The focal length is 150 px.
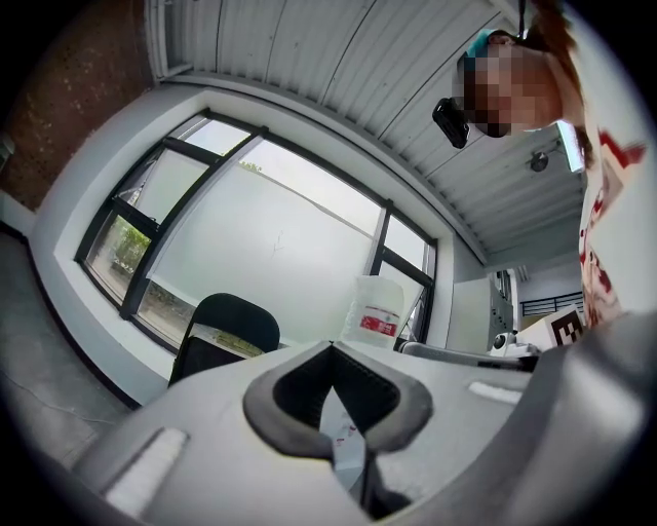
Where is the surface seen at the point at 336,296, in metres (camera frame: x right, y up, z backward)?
(0.057, -0.278, -1.246)

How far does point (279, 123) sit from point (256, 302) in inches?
67.10

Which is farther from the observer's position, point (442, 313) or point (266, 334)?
point (442, 313)

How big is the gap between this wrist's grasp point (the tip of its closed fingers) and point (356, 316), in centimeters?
58.3

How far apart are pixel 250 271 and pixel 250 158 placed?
3.664ft

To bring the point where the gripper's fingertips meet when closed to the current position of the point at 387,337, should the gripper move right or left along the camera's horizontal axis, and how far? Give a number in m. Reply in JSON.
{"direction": "right", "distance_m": 0.235}

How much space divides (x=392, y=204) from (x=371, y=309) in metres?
1.45

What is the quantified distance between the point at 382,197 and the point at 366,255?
0.77 meters

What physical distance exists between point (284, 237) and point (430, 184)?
1732 mm

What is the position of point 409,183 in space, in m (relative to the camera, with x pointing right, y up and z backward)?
(0.868, 0.860, -1.471)

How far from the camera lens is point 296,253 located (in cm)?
120.9

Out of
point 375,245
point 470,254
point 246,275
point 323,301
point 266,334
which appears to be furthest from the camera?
point 470,254

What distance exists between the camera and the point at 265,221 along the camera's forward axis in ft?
3.85

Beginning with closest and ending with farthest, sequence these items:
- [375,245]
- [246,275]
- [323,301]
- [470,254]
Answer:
[246,275] < [323,301] < [375,245] < [470,254]

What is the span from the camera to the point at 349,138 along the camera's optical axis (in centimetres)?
127.4

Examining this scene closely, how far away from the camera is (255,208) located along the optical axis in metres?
1.17

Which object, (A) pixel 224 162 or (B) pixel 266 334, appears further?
(A) pixel 224 162

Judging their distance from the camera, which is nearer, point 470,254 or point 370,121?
point 370,121

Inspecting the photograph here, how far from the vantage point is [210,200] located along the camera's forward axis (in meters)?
1.04

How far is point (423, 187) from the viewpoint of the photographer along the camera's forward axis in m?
1.44

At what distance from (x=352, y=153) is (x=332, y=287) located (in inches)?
50.55

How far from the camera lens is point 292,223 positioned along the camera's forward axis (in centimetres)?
125.2

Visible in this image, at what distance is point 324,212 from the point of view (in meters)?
1.39

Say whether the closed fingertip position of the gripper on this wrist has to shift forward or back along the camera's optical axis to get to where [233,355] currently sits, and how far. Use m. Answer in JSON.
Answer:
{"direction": "forward", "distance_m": 0.462}

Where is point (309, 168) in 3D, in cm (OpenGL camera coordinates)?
(-20.4, 97.3, -146.4)

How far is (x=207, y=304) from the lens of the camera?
1.984 feet

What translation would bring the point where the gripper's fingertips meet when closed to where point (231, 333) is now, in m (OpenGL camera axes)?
(-0.464, -0.279, -0.507)
